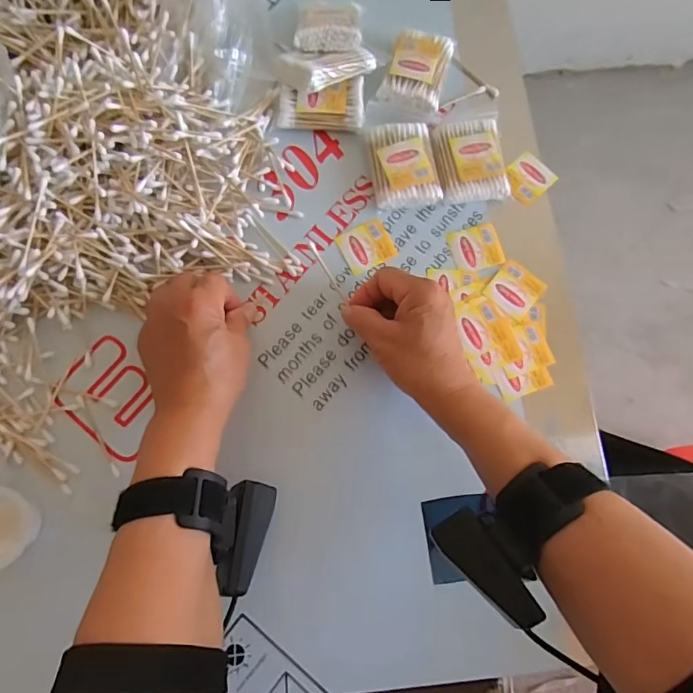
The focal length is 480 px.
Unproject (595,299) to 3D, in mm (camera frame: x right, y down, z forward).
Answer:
(477, -90, 919)

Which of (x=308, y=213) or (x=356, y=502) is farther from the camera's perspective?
(x=308, y=213)

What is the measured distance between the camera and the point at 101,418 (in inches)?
15.04

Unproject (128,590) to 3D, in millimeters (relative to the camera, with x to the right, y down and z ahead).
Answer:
(-112, 126, 248)

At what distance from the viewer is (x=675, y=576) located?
0.723 ft

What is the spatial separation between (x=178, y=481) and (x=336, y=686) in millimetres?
194

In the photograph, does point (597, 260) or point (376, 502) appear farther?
point (597, 260)

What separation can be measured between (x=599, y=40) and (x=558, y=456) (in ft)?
3.555

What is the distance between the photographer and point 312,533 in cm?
37.0

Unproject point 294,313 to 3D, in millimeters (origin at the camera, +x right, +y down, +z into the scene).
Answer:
(-44, -27, 403)

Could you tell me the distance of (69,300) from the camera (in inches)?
15.43

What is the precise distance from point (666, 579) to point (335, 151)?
39.0 centimetres

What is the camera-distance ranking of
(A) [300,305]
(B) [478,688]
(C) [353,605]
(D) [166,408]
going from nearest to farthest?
1. (D) [166,408]
2. (C) [353,605]
3. (A) [300,305]
4. (B) [478,688]

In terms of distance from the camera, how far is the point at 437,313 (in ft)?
1.064

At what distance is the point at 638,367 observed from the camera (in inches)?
33.45

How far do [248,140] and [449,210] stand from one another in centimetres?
18.6

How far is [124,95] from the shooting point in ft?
1.214

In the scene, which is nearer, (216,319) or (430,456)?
(216,319)

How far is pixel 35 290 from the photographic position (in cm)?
38.7

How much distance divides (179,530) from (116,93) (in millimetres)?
322

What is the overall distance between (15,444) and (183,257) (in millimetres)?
192

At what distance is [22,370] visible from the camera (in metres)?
0.380

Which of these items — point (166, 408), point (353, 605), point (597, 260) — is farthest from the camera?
point (597, 260)
